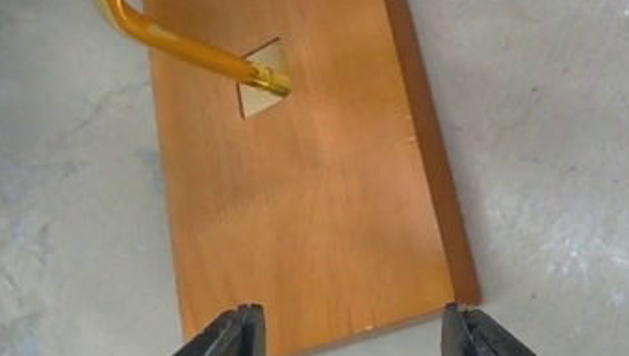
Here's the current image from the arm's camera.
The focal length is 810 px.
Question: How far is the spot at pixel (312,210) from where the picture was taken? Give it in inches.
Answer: 11.5

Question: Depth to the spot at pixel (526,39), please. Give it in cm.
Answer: 27.2

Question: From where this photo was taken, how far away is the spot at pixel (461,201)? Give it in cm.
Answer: 27.7

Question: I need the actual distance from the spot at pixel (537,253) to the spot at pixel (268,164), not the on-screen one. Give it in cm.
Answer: 10.7

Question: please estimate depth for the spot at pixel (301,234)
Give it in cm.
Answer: 29.3

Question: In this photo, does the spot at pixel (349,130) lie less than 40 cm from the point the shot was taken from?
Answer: yes

